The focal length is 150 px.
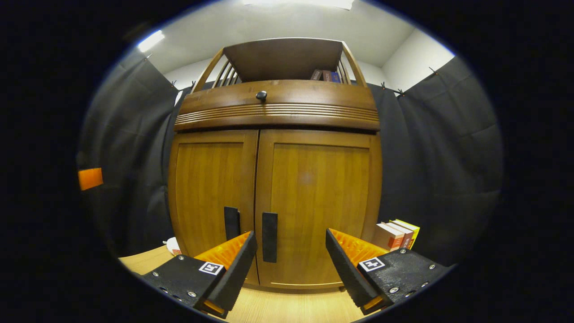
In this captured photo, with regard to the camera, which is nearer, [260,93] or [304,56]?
[260,93]

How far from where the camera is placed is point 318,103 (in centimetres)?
32.6

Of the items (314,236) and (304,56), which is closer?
(314,236)

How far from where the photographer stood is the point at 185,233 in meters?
0.31

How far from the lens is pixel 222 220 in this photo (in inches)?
12.30

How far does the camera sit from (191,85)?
3.202 ft

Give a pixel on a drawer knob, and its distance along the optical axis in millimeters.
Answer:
(261,95), 314 millimeters

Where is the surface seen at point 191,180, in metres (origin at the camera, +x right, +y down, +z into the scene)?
(-0.266, 0.049, 0.326)

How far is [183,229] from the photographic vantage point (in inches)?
12.36

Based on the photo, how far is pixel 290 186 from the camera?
1.029 ft

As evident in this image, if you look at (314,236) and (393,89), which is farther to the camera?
(393,89)

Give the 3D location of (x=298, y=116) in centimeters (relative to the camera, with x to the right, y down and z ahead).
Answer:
(2.4, -12.8, 31.9)

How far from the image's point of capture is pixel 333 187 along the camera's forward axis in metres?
0.30

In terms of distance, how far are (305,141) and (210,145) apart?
0.796 ft

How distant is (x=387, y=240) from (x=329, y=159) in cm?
44.5

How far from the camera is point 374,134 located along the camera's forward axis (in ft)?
1.01

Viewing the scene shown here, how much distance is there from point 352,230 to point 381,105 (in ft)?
4.03

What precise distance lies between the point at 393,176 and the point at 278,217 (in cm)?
98.9
